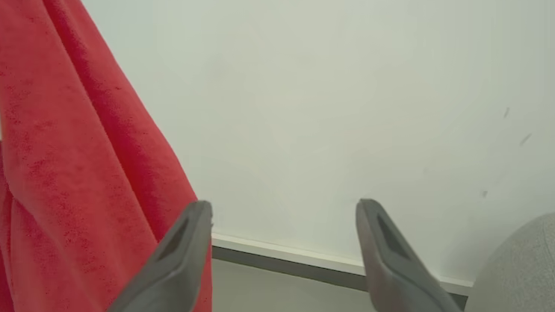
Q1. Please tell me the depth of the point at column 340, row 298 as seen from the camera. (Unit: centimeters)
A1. 65.5cm

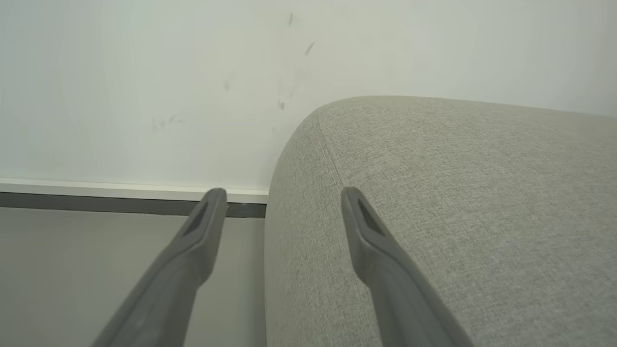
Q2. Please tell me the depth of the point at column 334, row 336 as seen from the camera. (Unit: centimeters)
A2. 13.0cm

